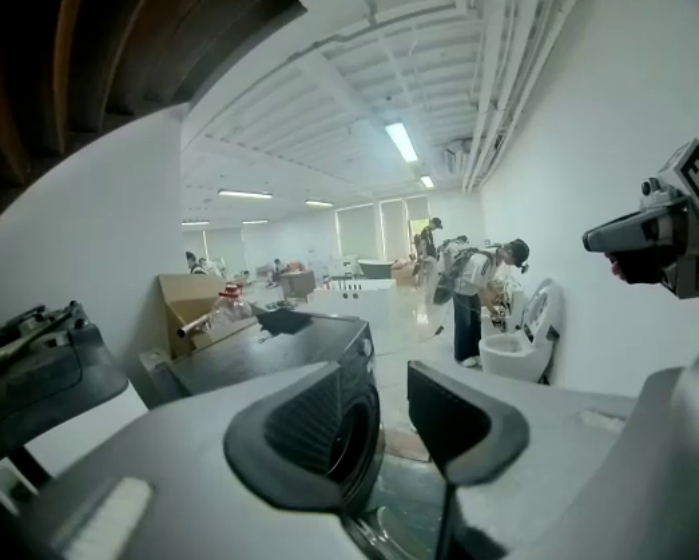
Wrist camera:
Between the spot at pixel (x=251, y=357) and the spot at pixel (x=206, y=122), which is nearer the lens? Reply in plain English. Comparing the spot at pixel (x=206, y=122) and the spot at pixel (x=251, y=357), the smaller distance from the camera belongs to the spot at pixel (x=251, y=357).
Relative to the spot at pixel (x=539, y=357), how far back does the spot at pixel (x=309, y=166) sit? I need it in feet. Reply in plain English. The spot at pixel (x=309, y=166) is more remote from the camera than the spot at pixel (x=539, y=357) by 7 ft.
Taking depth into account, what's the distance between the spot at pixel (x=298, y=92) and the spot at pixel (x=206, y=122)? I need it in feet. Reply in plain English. The estimated distance from the spot at pixel (x=206, y=122) to the spot at pixel (x=298, y=92) is 3 ft.
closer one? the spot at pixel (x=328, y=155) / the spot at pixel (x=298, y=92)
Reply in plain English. Of the two, the spot at pixel (x=328, y=155) and the spot at pixel (x=298, y=92), the one nearest the camera is the spot at pixel (x=298, y=92).
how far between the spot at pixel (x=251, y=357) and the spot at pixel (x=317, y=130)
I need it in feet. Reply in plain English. Taking depth into account, the spot at pixel (x=251, y=357) and the spot at pixel (x=317, y=130) are 8 ft apart.
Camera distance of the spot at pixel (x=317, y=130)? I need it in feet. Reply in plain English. From the viewpoint of this photo, the spot at pixel (x=317, y=130) is 7 ft away.
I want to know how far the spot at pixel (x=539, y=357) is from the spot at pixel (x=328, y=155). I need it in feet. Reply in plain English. The real-world distance between the spot at pixel (x=539, y=357) and the spot at pixel (x=328, y=155) is approximately 12 ft.
